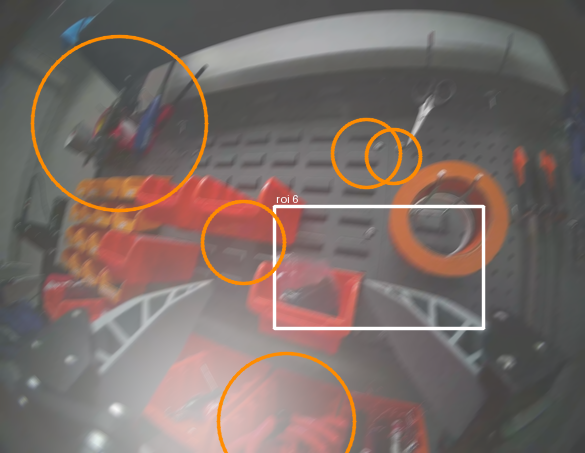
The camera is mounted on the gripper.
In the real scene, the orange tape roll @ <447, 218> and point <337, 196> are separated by 7 in, point to point.
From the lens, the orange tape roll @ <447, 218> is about 12 in away.
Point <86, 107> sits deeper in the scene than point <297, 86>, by 30 in.
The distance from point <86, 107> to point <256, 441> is 78 in.
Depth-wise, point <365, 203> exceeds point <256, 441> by 7 in.
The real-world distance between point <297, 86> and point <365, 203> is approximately 12 in.
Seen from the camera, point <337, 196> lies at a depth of 15 in.
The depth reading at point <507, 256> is 11 in.
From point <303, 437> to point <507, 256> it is 14 in.
